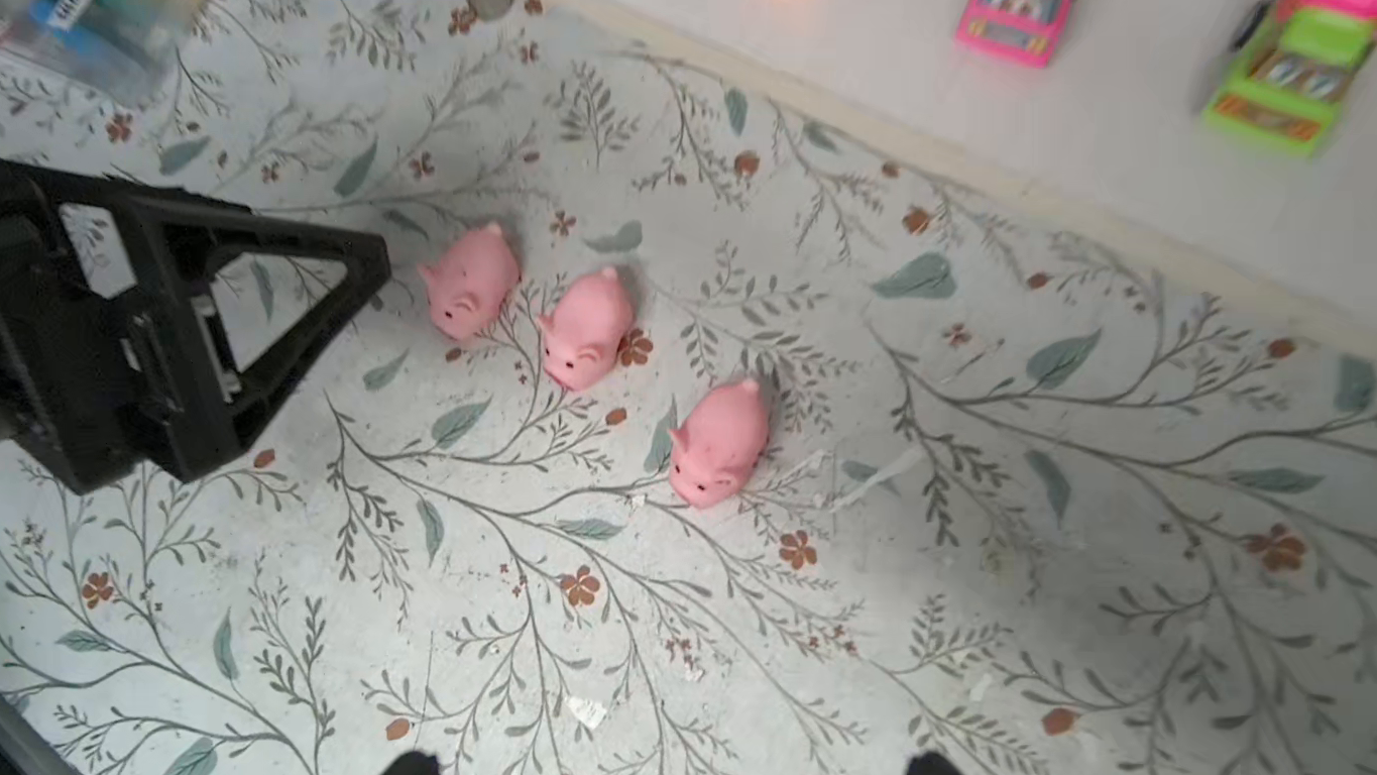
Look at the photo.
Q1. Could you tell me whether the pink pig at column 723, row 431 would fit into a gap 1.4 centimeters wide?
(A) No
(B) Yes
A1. (A)

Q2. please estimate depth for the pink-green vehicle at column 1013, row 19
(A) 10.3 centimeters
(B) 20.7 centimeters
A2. (B)

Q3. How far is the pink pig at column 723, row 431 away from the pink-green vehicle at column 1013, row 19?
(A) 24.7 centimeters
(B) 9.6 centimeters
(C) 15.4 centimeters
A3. (C)

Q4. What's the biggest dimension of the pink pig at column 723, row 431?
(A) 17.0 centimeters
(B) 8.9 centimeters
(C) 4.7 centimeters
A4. (C)

